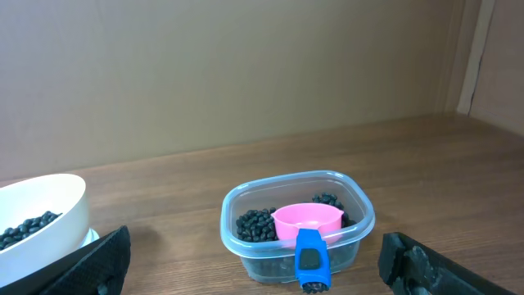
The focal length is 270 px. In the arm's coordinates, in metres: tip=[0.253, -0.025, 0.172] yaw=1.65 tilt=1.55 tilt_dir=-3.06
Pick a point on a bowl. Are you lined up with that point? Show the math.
Bowl: at (51, 192)
Where the gripper would land, going straight down: below the picture
Gap right in the picture ≈ -0.305 m
Gap up in the picture ≈ 0.229 m
Picture right, in the arm's axes = (cos(yaw), sin(yaw)) = (cos(1.65), sin(1.65)) = (-0.079, 0.997)
Picture up, in the arm's axes = (-sin(yaw), cos(yaw)) = (-0.997, -0.079)
Move = gap right × picture right + gap up × picture up = -0.305 × (-0.079, 0.997) + 0.229 × (-0.997, -0.079) = (-0.204, -0.322) m
New position = tip + move = (0.253, -0.025) + (-0.204, -0.322) = (0.049, -0.347) m
Length of the move = √((-0.204)² + (-0.322)²) = 0.381 m
Lined up (within 0.02 m)? 0.381 ≥ 0.02, so no
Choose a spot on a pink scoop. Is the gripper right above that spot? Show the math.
Pink scoop: at (317, 216)
Where the gripper would land, going straight down: below the picture
Gap right in the picture ≈ 0.049 m
Gap up in the picture ≈ 0.173 m
Picture right, in the arm's axes = (cos(yaw), sin(yaw)) = (cos(1.65), sin(1.65)) = (-0.079, 0.997)
Picture up, in the arm's axes = (-sin(yaw), cos(yaw)) = (-0.997, -0.079)
Move = gap right × picture right + gap up × picture up = 0.049 × (-0.079, 0.997) + 0.173 × (-0.997, -0.079) = (-0.176, 0.035) m
New position = tip + move = (0.253, -0.025) + (-0.176, 0.035) = (0.077, 0.010) m
Length of the move = √((-0.176)² + 0.035²) = 0.179 m
Lined up (within 0.02 m)? 0.179 ≥ 0.02, so no
